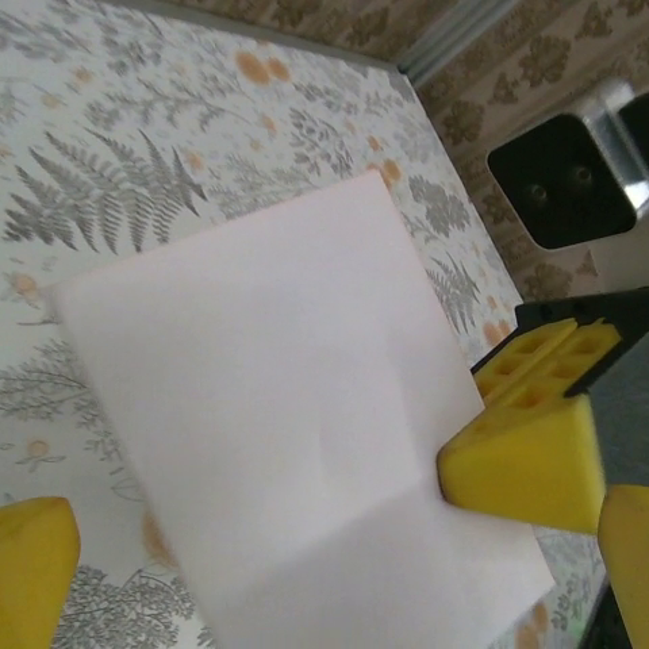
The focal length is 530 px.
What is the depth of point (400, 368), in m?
0.13
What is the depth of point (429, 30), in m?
0.78
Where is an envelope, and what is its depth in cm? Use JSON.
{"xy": [272, 357], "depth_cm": 11.8}
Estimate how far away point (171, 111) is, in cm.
42.8
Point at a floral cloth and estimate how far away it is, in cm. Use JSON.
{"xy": [68, 135], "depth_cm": 35.4}
